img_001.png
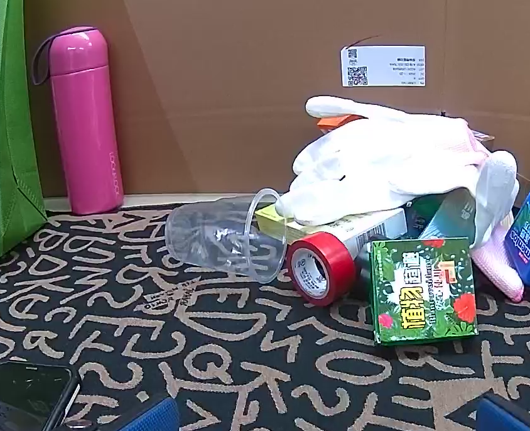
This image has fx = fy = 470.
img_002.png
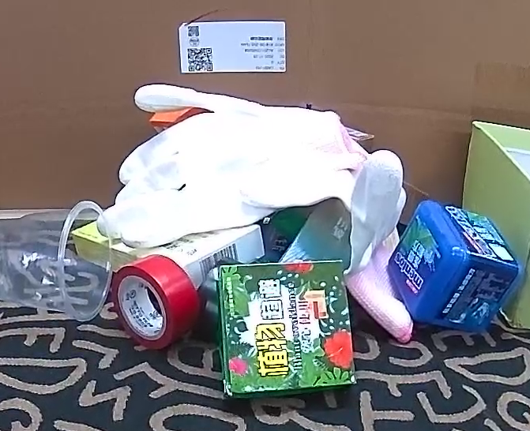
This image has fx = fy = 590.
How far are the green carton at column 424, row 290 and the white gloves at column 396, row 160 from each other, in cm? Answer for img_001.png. 11.6
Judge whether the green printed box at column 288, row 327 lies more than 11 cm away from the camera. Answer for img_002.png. yes
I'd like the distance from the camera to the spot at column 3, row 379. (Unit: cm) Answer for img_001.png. 23.4
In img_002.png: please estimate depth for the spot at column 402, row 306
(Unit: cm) 30.9
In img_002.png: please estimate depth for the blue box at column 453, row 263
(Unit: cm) 28.6
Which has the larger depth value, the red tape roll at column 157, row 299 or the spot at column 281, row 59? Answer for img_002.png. spot at column 281, row 59
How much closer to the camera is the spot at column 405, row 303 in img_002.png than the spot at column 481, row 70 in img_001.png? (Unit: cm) 7.5
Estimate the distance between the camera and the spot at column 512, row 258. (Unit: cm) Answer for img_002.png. 29.8
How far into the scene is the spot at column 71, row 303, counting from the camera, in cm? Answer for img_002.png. 29.3
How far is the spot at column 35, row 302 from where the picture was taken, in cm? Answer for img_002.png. 29.1
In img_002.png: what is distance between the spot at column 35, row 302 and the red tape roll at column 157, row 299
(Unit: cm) 7.8
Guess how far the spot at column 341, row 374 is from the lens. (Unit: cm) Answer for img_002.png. 24.7
